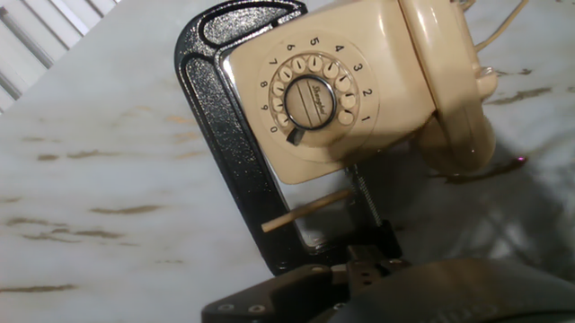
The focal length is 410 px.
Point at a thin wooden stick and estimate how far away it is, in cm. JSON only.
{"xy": [305, 213], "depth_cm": 42.1}
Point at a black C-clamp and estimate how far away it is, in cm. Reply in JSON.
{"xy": [225, 153], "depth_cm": 40.7}
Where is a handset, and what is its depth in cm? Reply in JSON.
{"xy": [450, 81], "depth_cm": 31.0}
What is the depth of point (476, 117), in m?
0.318
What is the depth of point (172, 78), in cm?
40.3
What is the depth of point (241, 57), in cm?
35.9
